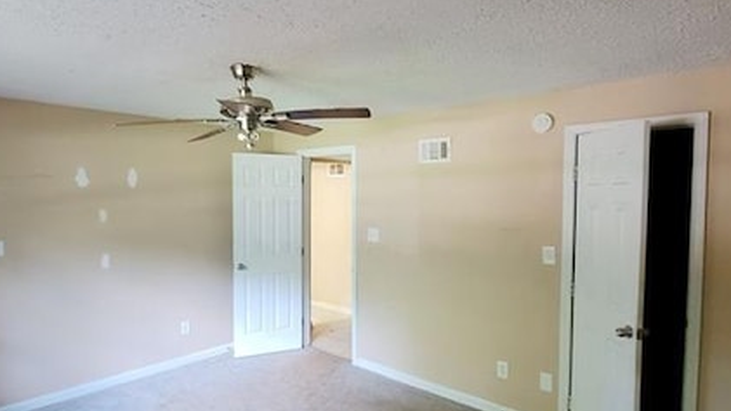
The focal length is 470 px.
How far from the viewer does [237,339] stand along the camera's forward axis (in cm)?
447

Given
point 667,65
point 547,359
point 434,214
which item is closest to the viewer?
point 667,65

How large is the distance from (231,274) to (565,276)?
3.04m

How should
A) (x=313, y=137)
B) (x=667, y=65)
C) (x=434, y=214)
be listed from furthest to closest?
(x=313, y=137)
(x=434, y=214)
(x=667, y=65)

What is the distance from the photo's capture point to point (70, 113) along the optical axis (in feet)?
11.4

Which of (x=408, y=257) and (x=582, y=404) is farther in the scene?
(x=408, y=257)

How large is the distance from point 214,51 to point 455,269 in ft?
7.74

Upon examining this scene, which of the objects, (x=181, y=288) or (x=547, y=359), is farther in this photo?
(x=181, y=288)

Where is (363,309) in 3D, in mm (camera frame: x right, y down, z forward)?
(-26, 960, 4227)

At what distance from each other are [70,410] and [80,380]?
11.7 inches

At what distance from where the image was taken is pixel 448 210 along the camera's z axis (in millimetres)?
3634

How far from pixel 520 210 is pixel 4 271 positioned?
11.8ft

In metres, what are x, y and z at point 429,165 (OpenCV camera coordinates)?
(0.50, -0.31, 3.74)

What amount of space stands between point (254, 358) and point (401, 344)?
1.51 metres

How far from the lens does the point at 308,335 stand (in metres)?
4.90

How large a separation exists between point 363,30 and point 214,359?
140 inches

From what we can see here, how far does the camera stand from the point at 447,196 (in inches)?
143

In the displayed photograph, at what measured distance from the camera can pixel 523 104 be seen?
3236 mm

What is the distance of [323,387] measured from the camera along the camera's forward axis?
3777mm

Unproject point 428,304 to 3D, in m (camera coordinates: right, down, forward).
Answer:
(0.50, 0.81, 3.80)

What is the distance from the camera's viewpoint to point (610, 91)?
2.88 m

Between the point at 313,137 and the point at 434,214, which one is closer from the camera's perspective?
the point at 434,214

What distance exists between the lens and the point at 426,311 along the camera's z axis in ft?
12.5
